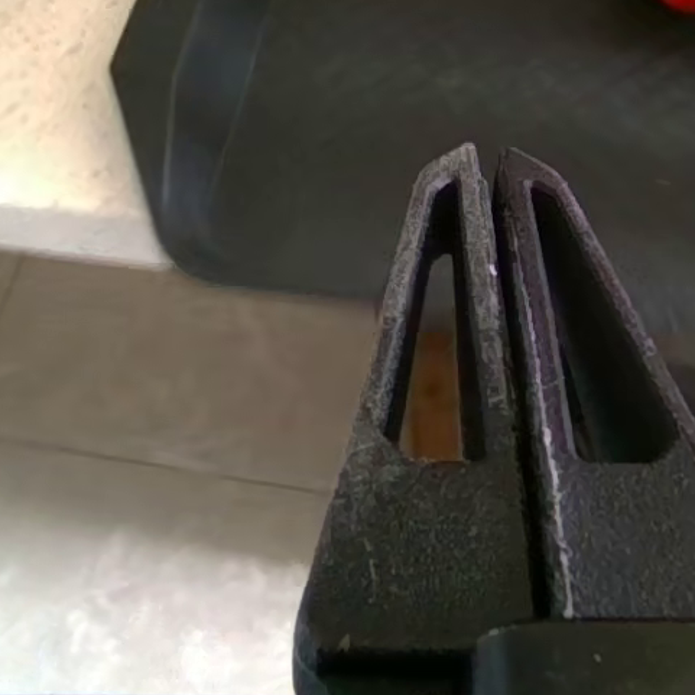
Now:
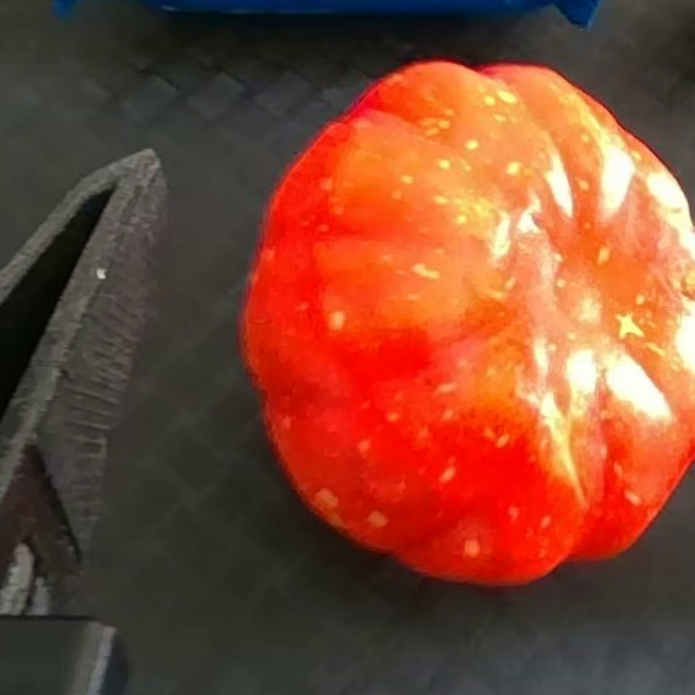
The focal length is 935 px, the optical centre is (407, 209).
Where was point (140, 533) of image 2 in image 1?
[546, 0]
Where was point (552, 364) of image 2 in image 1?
out of view
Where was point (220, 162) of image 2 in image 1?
out of view
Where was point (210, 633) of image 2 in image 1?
[574, 38]
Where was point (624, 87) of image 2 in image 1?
out of view
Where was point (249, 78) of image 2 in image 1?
out of view
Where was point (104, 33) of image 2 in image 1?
out of view
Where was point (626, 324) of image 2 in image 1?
out of view
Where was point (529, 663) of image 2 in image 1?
out of view
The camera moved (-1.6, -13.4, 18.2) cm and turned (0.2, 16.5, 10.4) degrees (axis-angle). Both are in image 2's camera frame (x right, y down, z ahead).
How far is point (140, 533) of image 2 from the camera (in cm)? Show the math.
In image 1: (546, 0)
Lens distortion: small
With the camera's turn undone = (546, 0) rotated by (-0.2, -16.5, -10.4) degrees = (236, 5)
Shift in y = 5 - 533 = -528 px
Pixels from centre = 5 - 209 = -204 px
Depth = (focal length * move down - pixels from centre * move ahead) / shift = (935 * (-13.4) - (-204) * 18.2) / (-528) = (-12529 - (-3712.8)) / (-528) = -8816.2 / (-528) = 16.7 cm
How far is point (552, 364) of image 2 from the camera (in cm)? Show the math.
In image 1: out of view, so can't triangulate
Depth by eye ≈ 12.5 cm
